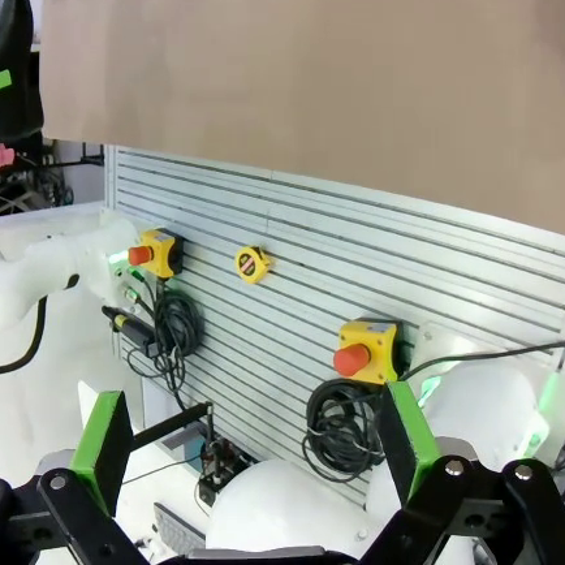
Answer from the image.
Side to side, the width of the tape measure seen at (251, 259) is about 6 centimeters.
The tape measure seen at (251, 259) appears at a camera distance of 78 centimeters.
